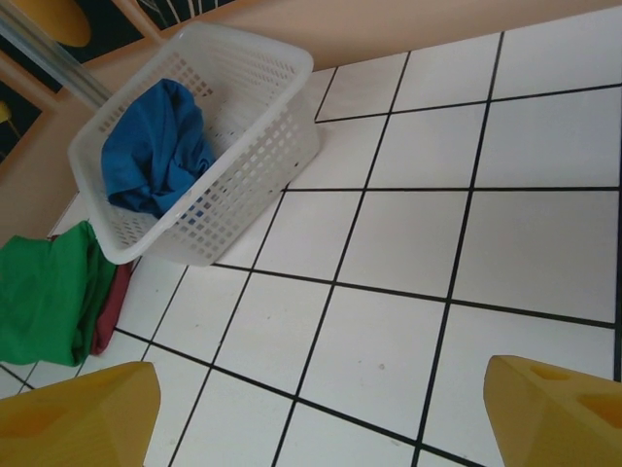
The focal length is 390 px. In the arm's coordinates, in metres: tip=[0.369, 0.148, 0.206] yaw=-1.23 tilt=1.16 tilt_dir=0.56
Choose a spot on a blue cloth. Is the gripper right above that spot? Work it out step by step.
Blue cloth: at (156, 151)
Where the gripper would land: (464, 465)
Offset right in the image ≈ -0.258 m
Offset up in the image ≈ 0.328 m
Image right, in the arm's axes = (cos(yaw), sin(yaw)) = (cos(-1.23), sin(-1.23)) = (0.334, -0.942)
Image up, in the arm's axes = (-sin(yaw), cos(yaw)) = (0.942, 0.334)
Move = offset right × image right + offset up × image up = -0.258 × (0.334, -0.942) + 0.328 × (0.942, 0.334) = (0.223, 0.353) m
Target = tip + move = (0.369, 0.148) + (0.223, 0.353) = (0.592, 0.501) m
Length of the move = √(0.223² + 0.353²) = 0.418 m
Lined up (within 0.02 m)? 0.418 ≥ 0.02, so no
